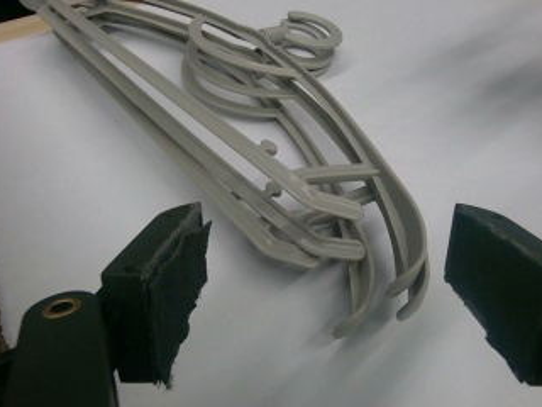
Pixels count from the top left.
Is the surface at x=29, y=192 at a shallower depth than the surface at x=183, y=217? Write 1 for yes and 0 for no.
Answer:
0
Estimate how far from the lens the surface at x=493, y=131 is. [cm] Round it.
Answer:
28
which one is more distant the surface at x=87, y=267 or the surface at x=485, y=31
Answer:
surface at x=485, y=31
